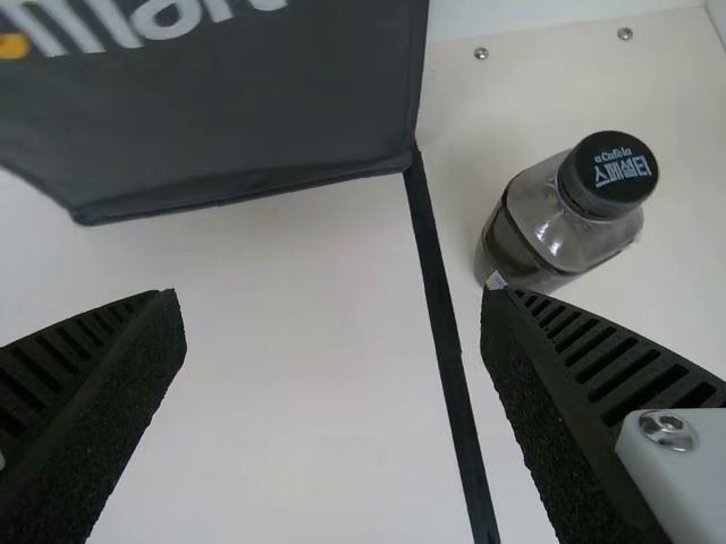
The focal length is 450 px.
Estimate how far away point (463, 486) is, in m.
0.314
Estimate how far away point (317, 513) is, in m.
0.311
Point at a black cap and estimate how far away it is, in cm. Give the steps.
Position in the image: (608, 175)
Opposite edges: (572, 207), (643, 143)
Apparent size = sqrt((643 - 572)^2 + (207 - 143)^2) = 96 px
True size: about 4.2 cm
Distance from the camera = focal length * true size / apparent size = 450 * 4.2 / 96 = 19.7 cm
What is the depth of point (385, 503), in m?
0.312
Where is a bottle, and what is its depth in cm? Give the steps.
Position in the image: (568, 214)
Opposite edges: (535, 164), (594, 267)
Apparent size = sqrt((594 - 535)^2 + (267 - 164)^2) = 119 px
True size: about 6.4 cm
Distance from the camera = focal length * true size / apparent size = 450 * 6.4 / 119 = 24.2 cm
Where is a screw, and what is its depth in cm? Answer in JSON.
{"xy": [661, 425], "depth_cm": 6.2}
